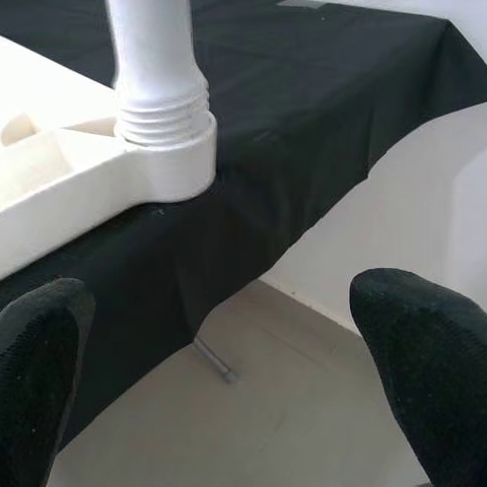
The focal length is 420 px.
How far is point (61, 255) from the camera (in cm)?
23.0
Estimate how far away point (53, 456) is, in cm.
7.8
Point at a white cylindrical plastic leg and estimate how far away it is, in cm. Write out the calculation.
Location: (161, 85)
Opposite edges: (116, 75), (199, 69)
Apparent size = sqrt((199 - 116)^2 + (75 - 69)^2) = 83 px
Real size ≈ 4.5 cm
Depth = focal length * real size / apparent size = 420 * 4.5 / 83 = 22.8 cm
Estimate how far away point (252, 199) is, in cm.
30.0
